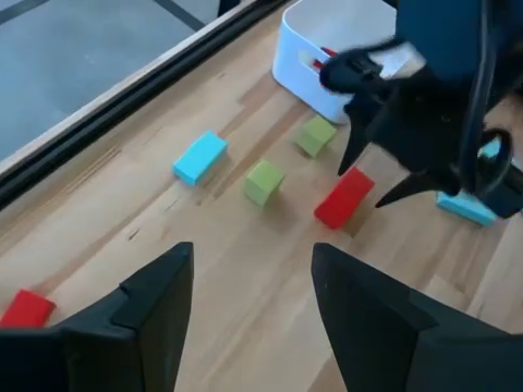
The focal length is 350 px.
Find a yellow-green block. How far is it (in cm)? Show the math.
Location: (264, 178)
Opposite edges: (250, 197), (274, 166)
Size in pixels = √((274 - 250)² + (197 - 166)²) = 39 px
Actual size ≈ 3.9 cm
Depth = focal length × actual size / size in pixels = 350 × 3.9 / 39 = 35.0 cm
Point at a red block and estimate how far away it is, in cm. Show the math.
Location: (339, 205)
Opposite edges: (325, 222), (364, 174)
Size in pixels = √((364 - 325)² + (222 - 174)²) = 62 px
Actual size ≈ 6.5 cm
Depth = focal length × actual size / size in pixels = 350 × 6.5 / 62 = 36.7 cm
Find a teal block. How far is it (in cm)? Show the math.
Location: (196, 161)
Opposite edges: (181, 178), (218, 136)
Size in pixels = √((218 - 181)² + (178 - 136)²) = 56 px
Actual size ≈ 6.1 cm
Depth = focal length × actual size / size in pixels = 350 × 6.1 / 56 = 38.1 cm
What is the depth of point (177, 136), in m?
0.387
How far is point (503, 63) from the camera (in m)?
0.202
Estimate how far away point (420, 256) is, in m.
0.365
